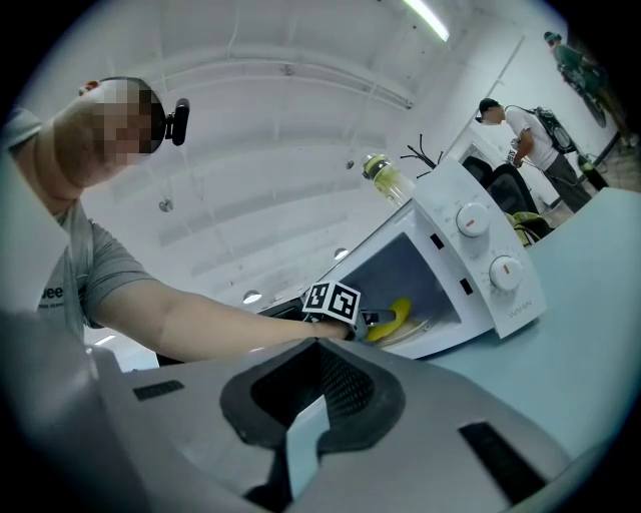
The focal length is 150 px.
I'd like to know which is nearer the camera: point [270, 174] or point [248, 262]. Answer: Point [270, 174] is nearer the lens.
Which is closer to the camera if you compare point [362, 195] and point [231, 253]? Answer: That would be point [231, 253].
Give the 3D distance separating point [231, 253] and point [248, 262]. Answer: They're about 0.72 m apart.
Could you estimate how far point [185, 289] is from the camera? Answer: Roughly 3.64 m.
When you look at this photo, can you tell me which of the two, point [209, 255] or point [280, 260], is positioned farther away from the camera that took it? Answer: Point [280, 260] is more distant.
